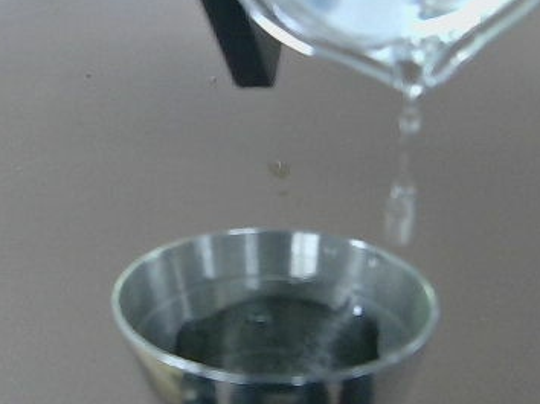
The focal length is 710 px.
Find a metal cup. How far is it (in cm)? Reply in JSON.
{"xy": [275, 342], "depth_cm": 12.1}
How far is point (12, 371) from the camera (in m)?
0.342
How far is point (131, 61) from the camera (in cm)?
53.6
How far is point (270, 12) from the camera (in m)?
0.111
